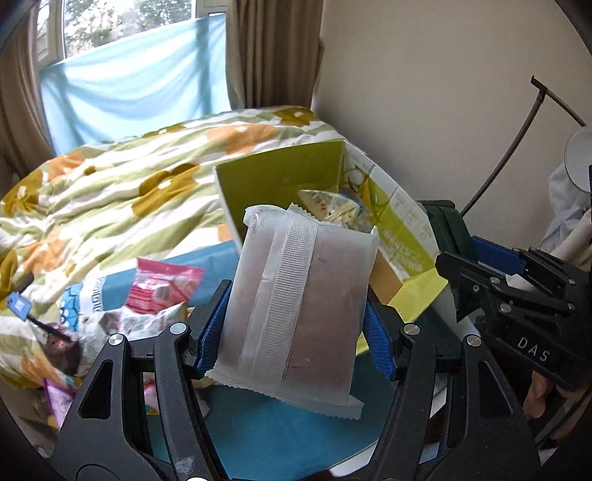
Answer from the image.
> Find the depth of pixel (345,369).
I'd say 0.086 m.
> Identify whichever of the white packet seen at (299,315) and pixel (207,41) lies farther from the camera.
Probably pixel (207,41).
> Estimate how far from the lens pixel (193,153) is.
Maybe 0.769 m.
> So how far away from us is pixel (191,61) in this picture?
0.938 m.
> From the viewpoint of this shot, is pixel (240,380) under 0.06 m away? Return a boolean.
False
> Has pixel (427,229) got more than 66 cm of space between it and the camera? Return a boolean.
False
